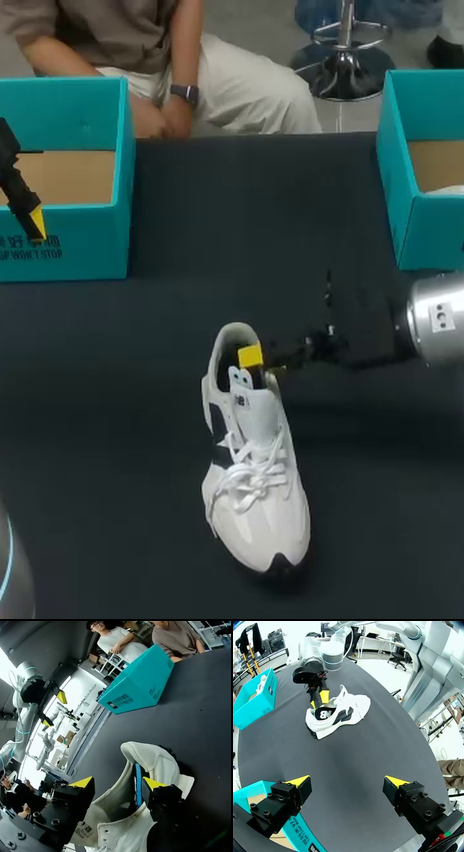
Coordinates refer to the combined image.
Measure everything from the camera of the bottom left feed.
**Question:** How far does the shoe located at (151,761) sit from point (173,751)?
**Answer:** The 3D distance between point (173,751) and the shoe located at (151,761) comes to 0.12 m.

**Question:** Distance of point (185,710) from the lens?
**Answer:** By my estimate, point (185,710) is 0.21 m from the camera.

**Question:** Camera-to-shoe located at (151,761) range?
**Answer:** The distance between the lens and the shoe located at (151,761) is 0.10 m.

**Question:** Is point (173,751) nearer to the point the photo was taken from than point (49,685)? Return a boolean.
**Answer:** True

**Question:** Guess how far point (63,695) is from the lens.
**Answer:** The camera is separated from point (63,695) by 0.26 m.

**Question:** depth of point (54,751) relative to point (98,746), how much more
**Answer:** Point (54,751) is more remote from the camera than point (98,746) by 3.53 m.

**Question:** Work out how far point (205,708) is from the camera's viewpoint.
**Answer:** In this image, the depth of point (205,708) is roughly 0.16 m.

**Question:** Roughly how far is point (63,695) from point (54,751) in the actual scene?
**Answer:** The real-world distance between point (63,695) and point (54,751) is approximately 4.70 m.

